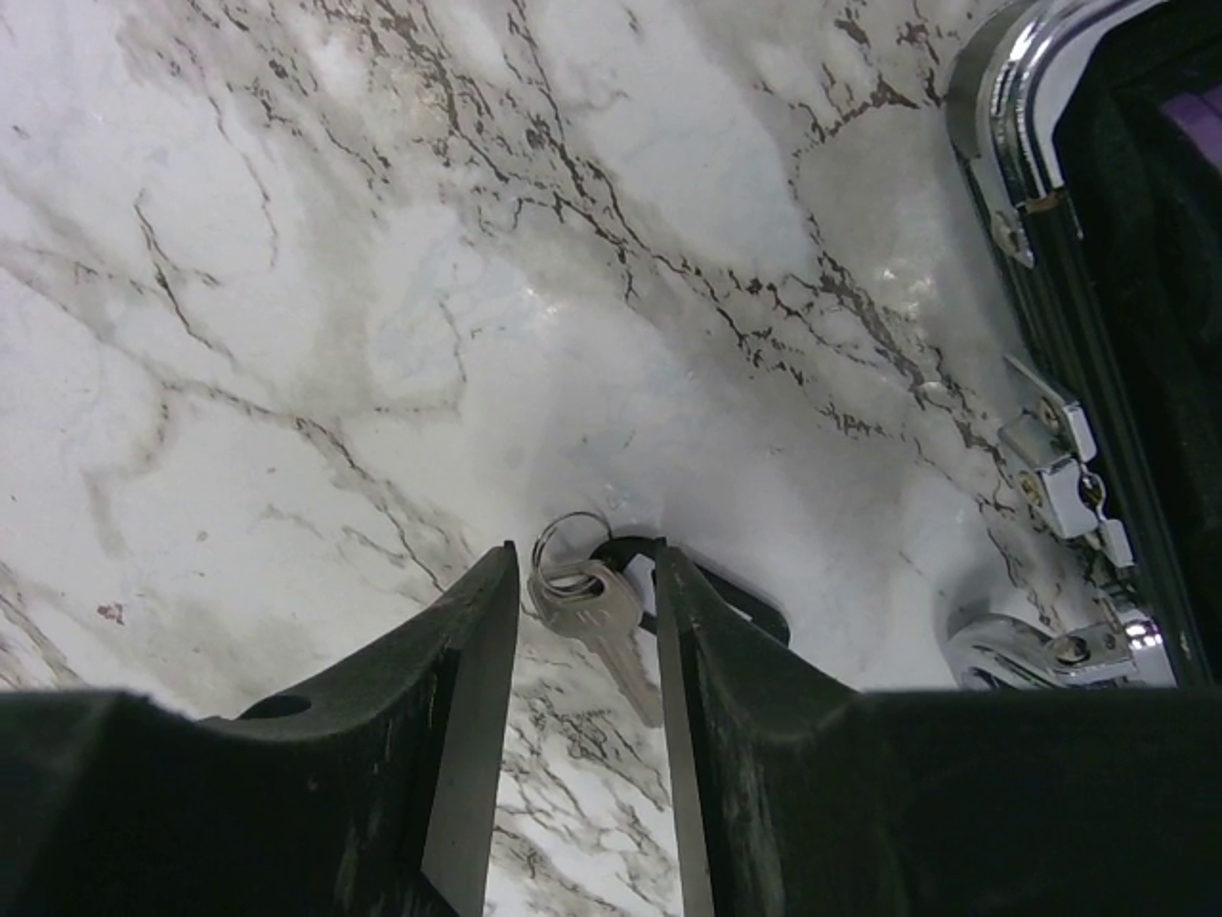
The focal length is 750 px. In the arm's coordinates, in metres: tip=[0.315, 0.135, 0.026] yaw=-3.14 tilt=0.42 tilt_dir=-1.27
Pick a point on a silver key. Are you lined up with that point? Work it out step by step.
Silver key: pixel (604, 619)
Going straight down, the gripper lands at: (594, 528)
Gap right in the image ≈ 0.001 m
Gap up in the image ≈ -0.024 m
Image right, in the arm's axes = (cos(yaw), sin(yaw)) = (cos(-3.14), sin(-3.14)) = (-1.000, -0.002)
Image up, in the arm's axes = (-sin(yaw), cos(yaw)) = (0.002, -1.000)
Move = gap right * image right + gap up * image up = 0.001 * (-1.000, -0.002) + (-0.024) * (0.002, -1.000) = (-0.001, 0.024) m
Target = tip + move = (0.315, 0.135) + (-0.001, 0.024) = (0.314, 0.159) m
Distance to move = sqrt((-0.001)^2 + 0.024^2) = 0.024 m
Lined up (within 0.02 m)? 0.024 >= 0.02, so no
